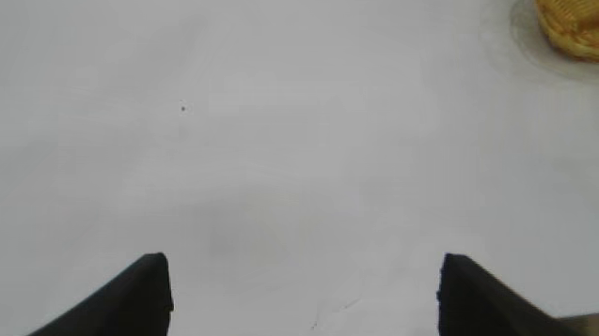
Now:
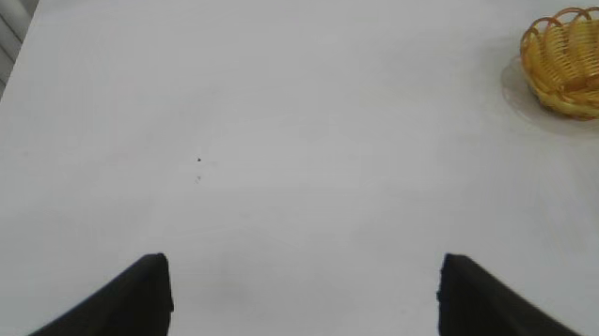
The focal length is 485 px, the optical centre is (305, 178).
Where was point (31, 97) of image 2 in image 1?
out of view
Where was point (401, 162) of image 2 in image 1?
[400, 109]
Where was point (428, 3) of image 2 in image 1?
out of view
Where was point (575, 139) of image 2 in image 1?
[586, 83]
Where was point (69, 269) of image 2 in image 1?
[53, 224]
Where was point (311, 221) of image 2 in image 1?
[305, 173]
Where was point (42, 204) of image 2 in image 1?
[21, 155]
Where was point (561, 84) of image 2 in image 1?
[574, 22]
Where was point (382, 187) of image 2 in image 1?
[380, 136]
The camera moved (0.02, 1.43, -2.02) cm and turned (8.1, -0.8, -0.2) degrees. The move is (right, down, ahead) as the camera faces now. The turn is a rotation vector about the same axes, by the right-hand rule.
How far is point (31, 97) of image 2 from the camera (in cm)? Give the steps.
Same point in image 1: out of view, so can't triangulate
Depth ≈ 47.6 cm
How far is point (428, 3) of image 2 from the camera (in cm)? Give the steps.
Same point in image 1: out of view, so can't triangulate
Depth ≈ 54.0 cm
